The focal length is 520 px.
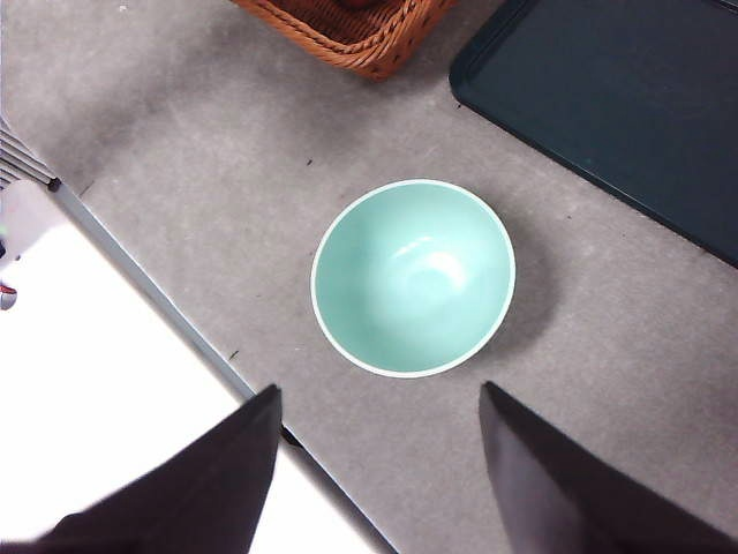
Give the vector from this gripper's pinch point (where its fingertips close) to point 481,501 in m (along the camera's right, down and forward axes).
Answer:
(0.059, 0.102, 0.181)

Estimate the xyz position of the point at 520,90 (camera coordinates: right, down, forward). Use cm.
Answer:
(10.3, -13.3, 37.7)

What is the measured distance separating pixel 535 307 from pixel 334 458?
16.1 cm

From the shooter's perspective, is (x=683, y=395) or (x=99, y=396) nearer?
(x=683, y=395)

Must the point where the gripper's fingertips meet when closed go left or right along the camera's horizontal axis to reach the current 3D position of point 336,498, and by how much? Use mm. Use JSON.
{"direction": "left", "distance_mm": 28}

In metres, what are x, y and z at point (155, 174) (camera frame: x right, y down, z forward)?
(-0.193, -0.087, 0.452)

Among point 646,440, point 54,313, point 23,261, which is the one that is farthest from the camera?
point 23,261

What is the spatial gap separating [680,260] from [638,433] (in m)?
0.106

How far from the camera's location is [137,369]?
1.303ft

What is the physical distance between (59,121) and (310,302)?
33.7cm

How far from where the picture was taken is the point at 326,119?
1.379 ft

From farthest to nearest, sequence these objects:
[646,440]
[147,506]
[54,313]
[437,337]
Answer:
[54,313], [437,337], [646,440], [147,506]

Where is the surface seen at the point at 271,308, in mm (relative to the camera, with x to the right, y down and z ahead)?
(-78, 25, 381)

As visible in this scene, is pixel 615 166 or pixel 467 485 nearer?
pixel 467 485

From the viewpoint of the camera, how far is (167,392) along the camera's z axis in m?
0.384

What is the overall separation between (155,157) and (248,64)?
0.382 ft

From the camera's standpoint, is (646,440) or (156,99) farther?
(156,99)

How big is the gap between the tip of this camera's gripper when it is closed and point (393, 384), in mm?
222

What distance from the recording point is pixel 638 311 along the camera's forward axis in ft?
1.024

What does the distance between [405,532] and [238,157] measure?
30.9 cm

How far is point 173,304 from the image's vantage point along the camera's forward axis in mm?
405

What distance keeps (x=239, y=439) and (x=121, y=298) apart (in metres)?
0.376

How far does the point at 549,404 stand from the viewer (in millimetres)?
311

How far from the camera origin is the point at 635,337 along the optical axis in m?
0.308

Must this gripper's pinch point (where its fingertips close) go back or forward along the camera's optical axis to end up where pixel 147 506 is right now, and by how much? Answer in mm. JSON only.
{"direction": "back", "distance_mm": 49}

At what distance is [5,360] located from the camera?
1.432ft

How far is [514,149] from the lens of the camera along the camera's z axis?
368mm
